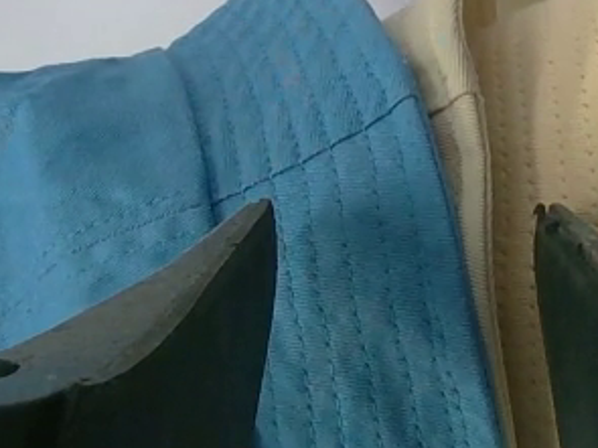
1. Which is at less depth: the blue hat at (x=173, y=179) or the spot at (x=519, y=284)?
The spot at (x=519, y=284).
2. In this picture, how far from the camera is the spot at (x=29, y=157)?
19.0 centimeters.
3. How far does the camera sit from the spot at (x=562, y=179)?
15.6 centimeters.
